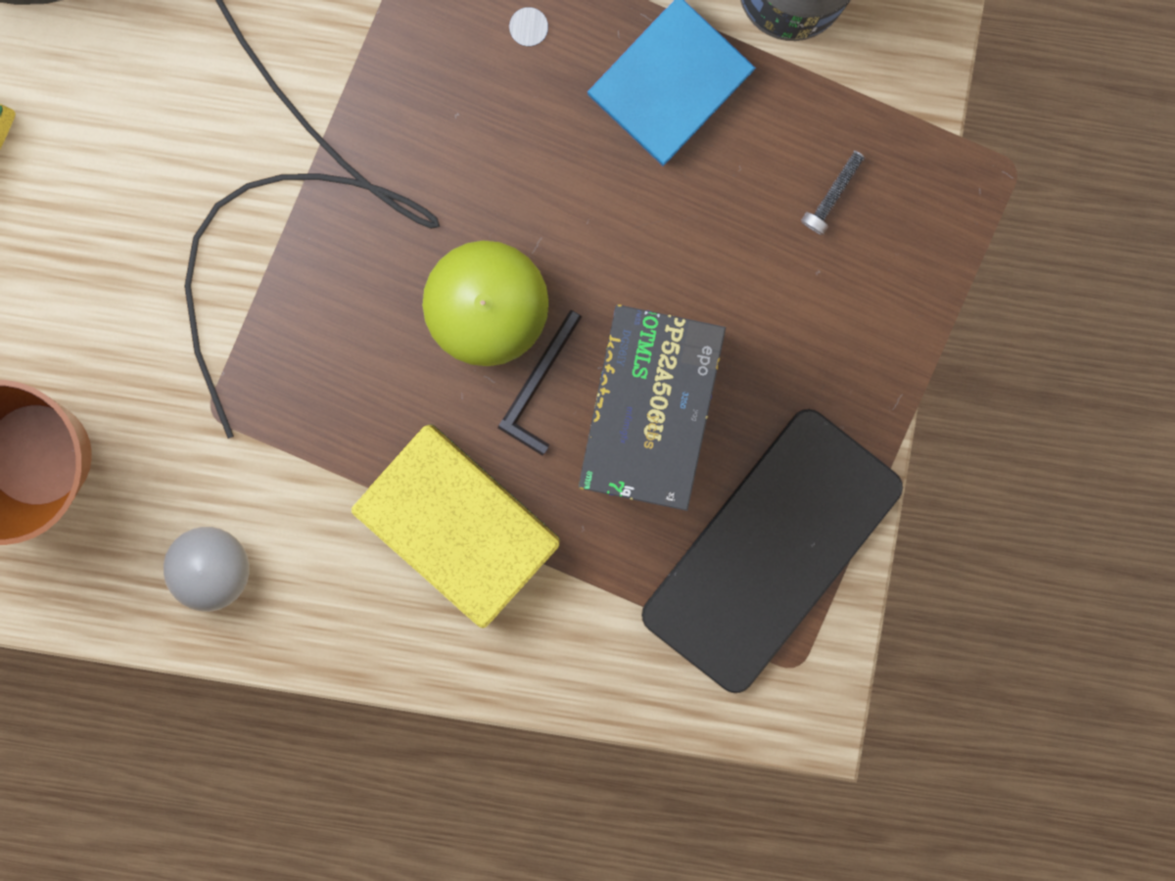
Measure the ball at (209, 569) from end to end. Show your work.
Real span ≈ 4.8 cm
Opposite edges: (164, 569), (249, 569)
Apparent span = 249 - 164 = 85 px
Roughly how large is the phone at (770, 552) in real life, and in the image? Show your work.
Real span ≈ 15.8 cm
Opposite edges: (686, 659), (858, 442)
Apparent span = √((858 - 686)² + (659 - 442)²) = 277 px
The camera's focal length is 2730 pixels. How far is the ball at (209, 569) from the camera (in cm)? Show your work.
Depth = focal length × real span / apparent span = 2730 × 4.8 / 85 = 154.2 cm
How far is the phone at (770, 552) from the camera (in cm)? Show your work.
Depth = focal length × real span / apparent span = 2730 × 15.8 / 277 = 155.7 cm
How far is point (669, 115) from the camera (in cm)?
154.4
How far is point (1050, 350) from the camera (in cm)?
227.1
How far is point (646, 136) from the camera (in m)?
1.544
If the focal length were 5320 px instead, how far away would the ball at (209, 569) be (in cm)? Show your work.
Depth = focal length × real span / apparent span = 5320 × 4.8 / 85 = 300.4 cm
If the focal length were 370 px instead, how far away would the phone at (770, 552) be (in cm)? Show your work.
Depth = focal length × real span / apparent span = 370 × 15.8 / 277 = 21.1 cm
